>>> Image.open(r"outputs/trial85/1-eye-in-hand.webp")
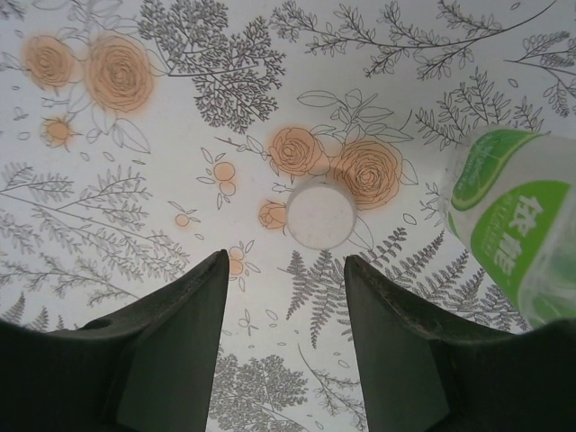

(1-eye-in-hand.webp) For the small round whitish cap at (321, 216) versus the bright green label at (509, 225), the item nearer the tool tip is the small round whitish cap.
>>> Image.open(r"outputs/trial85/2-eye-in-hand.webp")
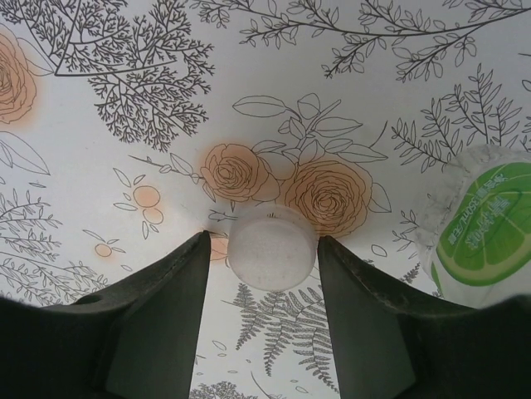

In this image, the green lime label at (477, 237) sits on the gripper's right.
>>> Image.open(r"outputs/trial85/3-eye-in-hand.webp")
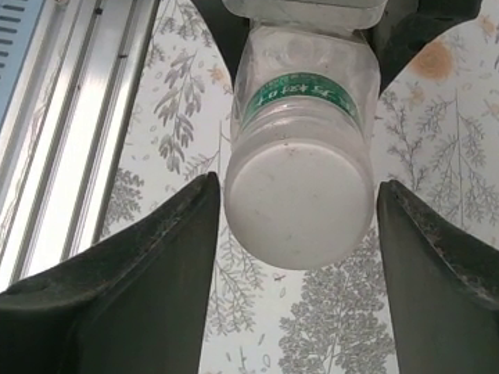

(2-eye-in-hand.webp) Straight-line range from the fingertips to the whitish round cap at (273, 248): 1.1 cm.
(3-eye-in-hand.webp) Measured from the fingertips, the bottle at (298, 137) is 1.9 cm away.
